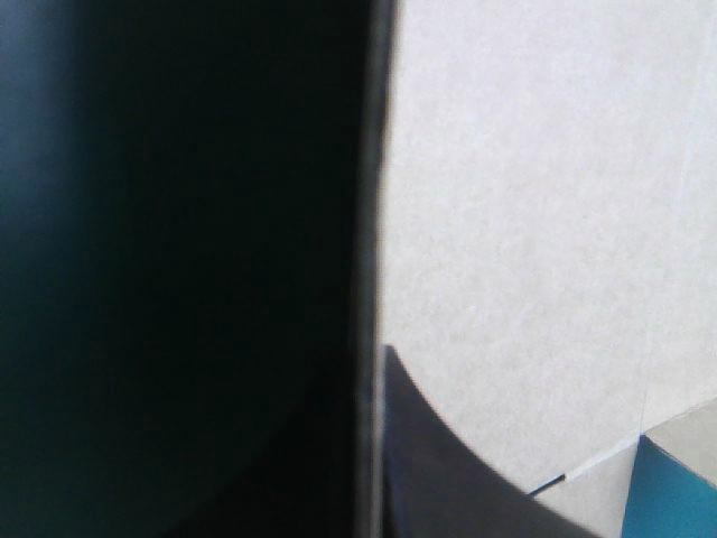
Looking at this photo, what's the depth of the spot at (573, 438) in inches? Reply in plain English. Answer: Seen from the camera, the spot at (573, 438) lies at a depth of 9.8 inches.
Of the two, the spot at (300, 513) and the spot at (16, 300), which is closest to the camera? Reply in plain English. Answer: Measured from the camera, the closer of the spot at (300, 513) and the spot at (16, 300) is the spot at (300, 513).
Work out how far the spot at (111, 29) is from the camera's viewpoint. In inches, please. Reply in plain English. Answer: The estimated depth of the spot at (111, 29) from the camera is 4.3 inches.
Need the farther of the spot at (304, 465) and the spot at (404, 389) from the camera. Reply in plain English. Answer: Of the spot at (304, 465) and the spot at (404, 389), the camera is farther from the spot at (404, 389).
